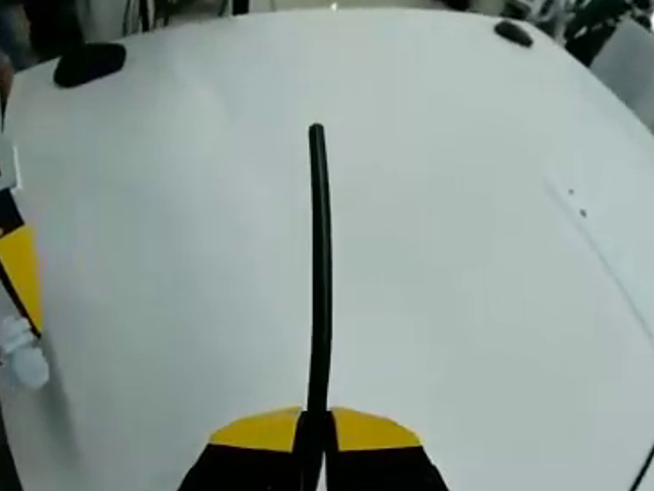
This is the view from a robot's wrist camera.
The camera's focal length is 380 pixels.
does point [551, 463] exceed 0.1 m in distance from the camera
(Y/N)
Y.

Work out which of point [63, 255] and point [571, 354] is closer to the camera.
That's point [63, 255].

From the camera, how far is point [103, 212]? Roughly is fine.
0.27 m or so.

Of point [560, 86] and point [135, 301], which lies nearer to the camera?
It looks like point [135, 301] is nearer.

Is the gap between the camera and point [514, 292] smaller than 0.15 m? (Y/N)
N.

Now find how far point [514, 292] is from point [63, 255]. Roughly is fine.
Close to 0.38 m.

